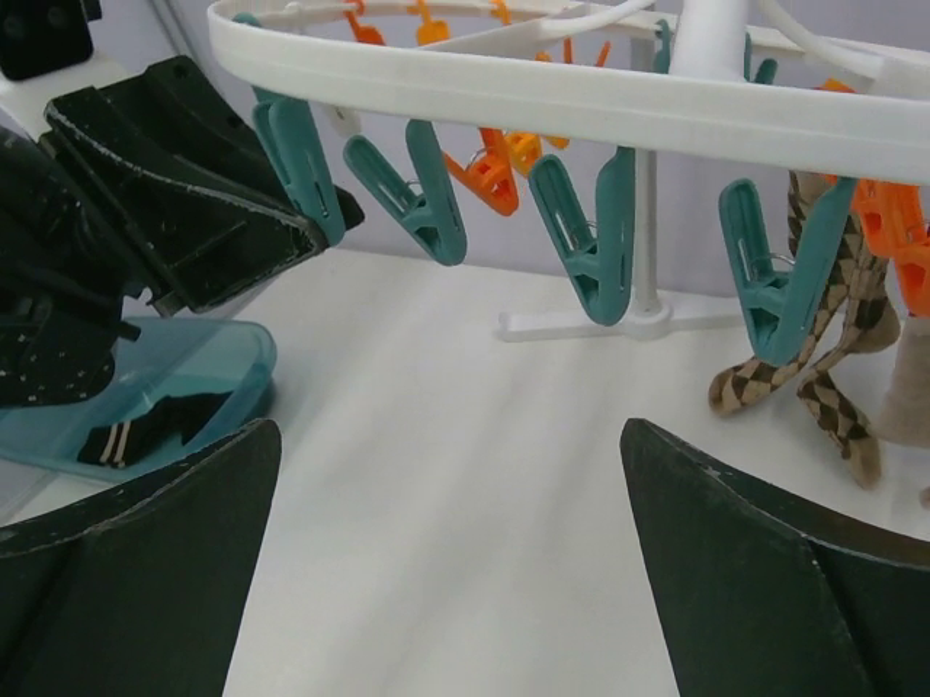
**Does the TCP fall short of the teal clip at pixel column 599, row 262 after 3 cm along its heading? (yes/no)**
yes

